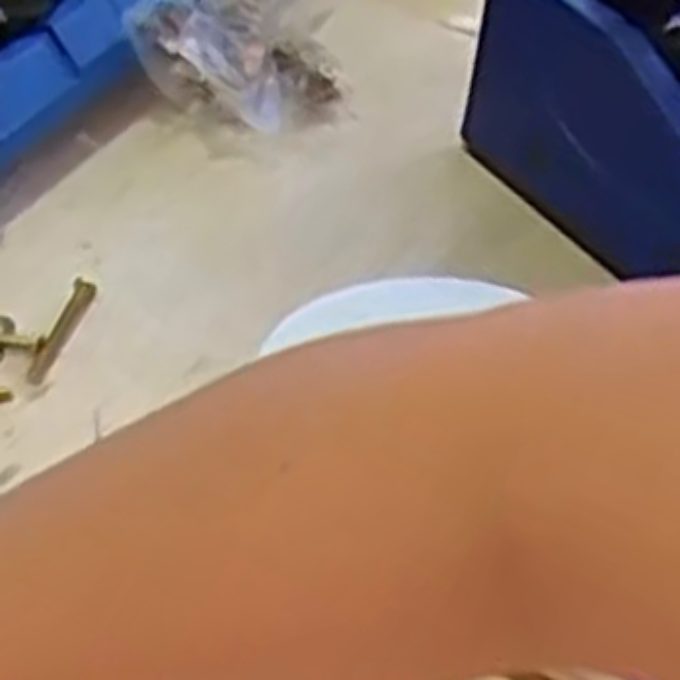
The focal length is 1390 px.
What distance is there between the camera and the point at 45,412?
0.546 meters

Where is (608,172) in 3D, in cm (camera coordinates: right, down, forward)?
(11.4, -7.0, 59.9)

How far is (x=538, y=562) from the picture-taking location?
278mm

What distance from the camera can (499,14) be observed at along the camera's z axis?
25.31 inches

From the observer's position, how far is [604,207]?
1.990 feet

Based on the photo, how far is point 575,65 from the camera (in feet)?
1.983

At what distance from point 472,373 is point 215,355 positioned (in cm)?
29.5

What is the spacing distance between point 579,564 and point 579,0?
377mm

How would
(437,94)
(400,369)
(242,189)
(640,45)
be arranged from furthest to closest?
(437,94) → (242,189) → (640,45) → (400,369)

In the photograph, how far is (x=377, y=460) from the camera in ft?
0.980

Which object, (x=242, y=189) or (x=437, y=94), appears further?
(x=437, y=94)

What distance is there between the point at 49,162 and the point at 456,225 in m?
0.193

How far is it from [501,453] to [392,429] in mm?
27

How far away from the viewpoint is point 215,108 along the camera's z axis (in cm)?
68.6

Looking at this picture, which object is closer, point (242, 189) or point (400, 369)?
point (400, 369)

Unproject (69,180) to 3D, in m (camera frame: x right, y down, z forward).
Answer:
(-0.125, -0.073, 0.654)

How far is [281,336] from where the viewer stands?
0.530 meters

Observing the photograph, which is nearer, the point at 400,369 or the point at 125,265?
the point at 400,369

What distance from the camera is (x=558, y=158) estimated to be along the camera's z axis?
0.629 metres

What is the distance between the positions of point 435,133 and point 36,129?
7.75 inches

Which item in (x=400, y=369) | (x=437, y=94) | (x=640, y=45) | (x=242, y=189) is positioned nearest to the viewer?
(x=400, y=369)

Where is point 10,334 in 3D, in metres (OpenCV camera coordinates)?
(-0.134, -0.002, 0.569)

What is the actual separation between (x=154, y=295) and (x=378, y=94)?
196 millimetres
